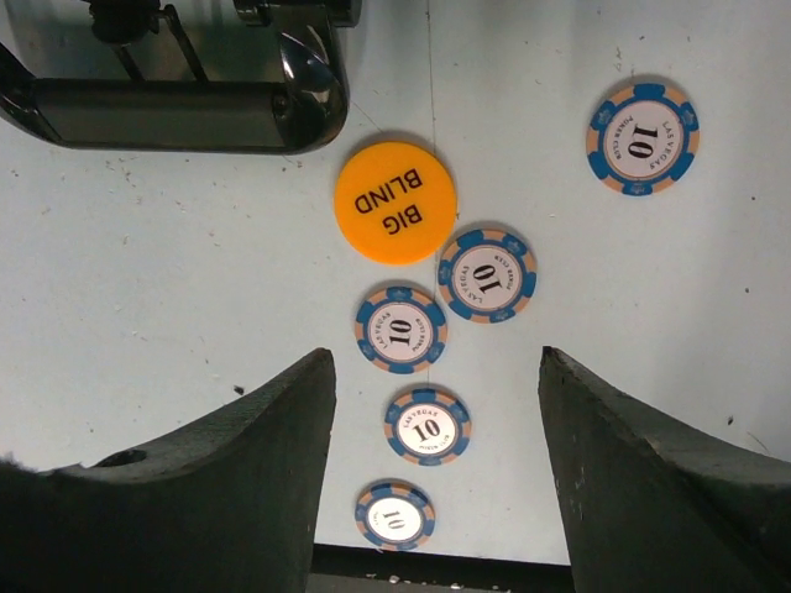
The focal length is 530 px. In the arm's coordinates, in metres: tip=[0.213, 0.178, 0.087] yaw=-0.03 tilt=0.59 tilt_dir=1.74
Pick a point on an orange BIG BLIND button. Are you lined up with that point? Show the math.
Orange BIG BLIND button: pixel (396, 190)
Going straight down, the gripper lands at: (461, 285)
Offset right in the picture ~ -0.025 m
Offset up in the picture ~ 0.039 m
Picture right, in the arm's axes = (cos(yaw), sin(yaw)) = (cos(-0.03), sin(-0.03)) = (1.000, -0.030)
Picture up, in the arm's axes = (-sin(yaw), cos(yaw)) = (0.030, 1.000)
Move = offset right * picture right + offset up * picture up = -0.025 * (1.000, -0.030) + 0.039 * (0.030, 1.000) = (-0.024, 0.040) m
Target = tip + move = (0.213, 0.178) + (-0.024, 0.040) = (0.189, 0.218) m
Distance to move = sqrt((-0.024)**2 + 0.040**2) = 0.047 m
Lined up (within 0.02 m)? 0.047 >= 0.02, so no
